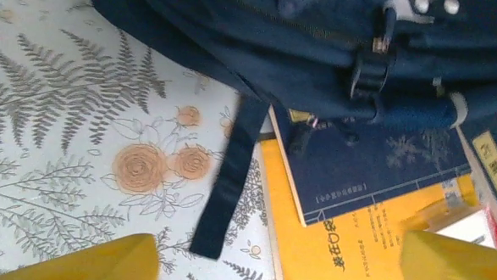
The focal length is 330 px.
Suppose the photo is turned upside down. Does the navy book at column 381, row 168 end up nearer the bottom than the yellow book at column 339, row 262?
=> Yes
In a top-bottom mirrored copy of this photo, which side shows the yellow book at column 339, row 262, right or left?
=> Right
